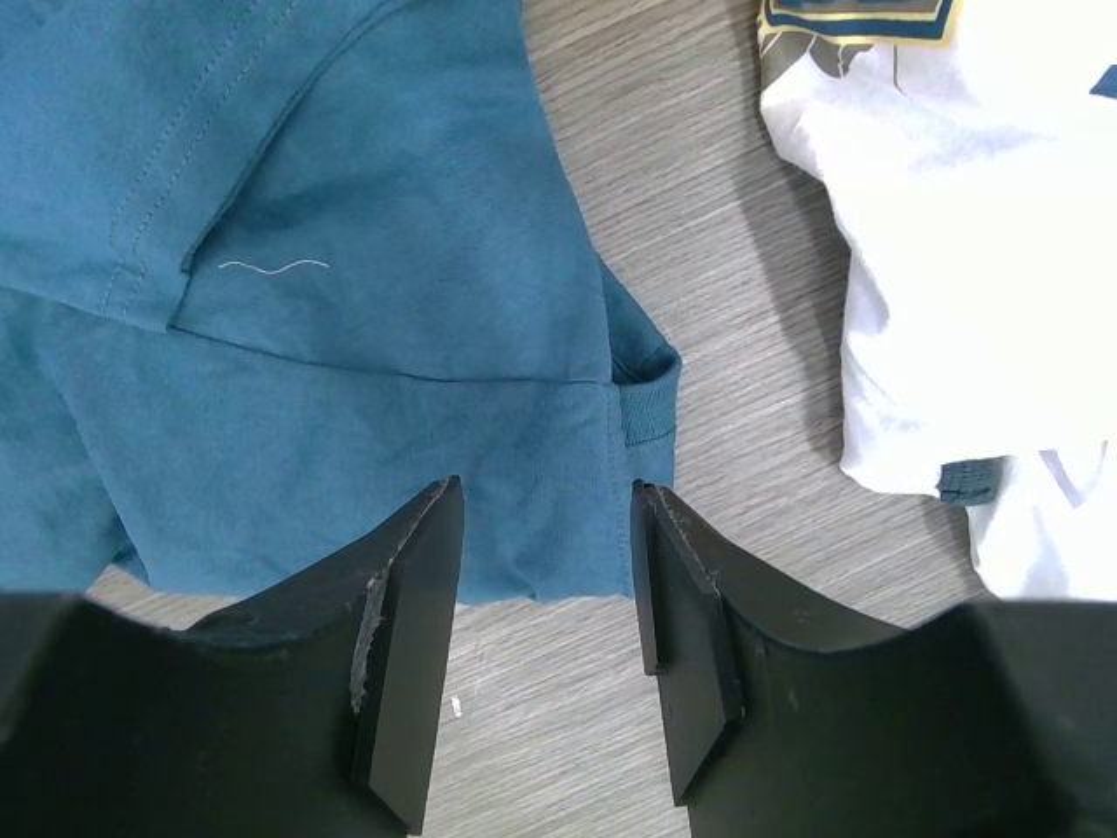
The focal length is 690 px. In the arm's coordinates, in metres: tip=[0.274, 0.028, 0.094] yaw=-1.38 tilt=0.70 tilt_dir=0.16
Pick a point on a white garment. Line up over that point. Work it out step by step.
White garment: at (960, 144)
Going straight down, the gripper lands at: (546, 442)
Gap right in the picture ≈ 0.099 m
Gap up in the picture ≈ 0.081 m
Picture right, in the arm's axes = (cos(yaw), sin(yaw)) = (cos(-1.38), sin(-1.38)) = (0.190, -0.982)
Picture up, in the arm's axes = (-sin(yaw), cos(yaw)) = (0.982, 0.190)
Move = gap right × picture right + gap up × picture up = 0.099 × (0.190, -0.982) + 0.081 × (0.982, 0.190) = (0.098, -0.082) m
Goal = tip + move = (0.274, 0.028) + (0.098, -0.082) = (0.372, -0.054) m
Length of the move = √(0.098² + (-0.082)²) = 0.128 m
Lined up to begin with (within 0.02 m)? 0.128 ≥ 0.02, so no
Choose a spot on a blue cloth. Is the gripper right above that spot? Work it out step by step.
Blue cloth: at (215, 419)
Going straight down, the gripper lands at: (546, 442)
Gap right in the picture ≈ -0.099 m
Gap up in the picture ≈ 0.007 m
Picture right, in the arm's axes = (cos(yaw), sin(yaw)) = (cos(-1.38), sin(-1.38)) = (0.190, -0.982)
Picture up, in the arm's axes = (-sin(yaw), cos(yaw)) = (0.982, 0.190)
Move = gap right × picture right + gap up × picture up = -0.099 × (0.190, -0.982) + 0.007 × (0.982, 0.190) = (-0.012, 0.099) m
Goal = tip + move = (0.274, 0.028) + (-0.012, 0.099) = (0.262, 0.127) m
Length of the move = √((-0.012)² + 0.099²) = 0.100 m
Lined up (within 0.02 m)? 0.100 ≥ 0.02, so no
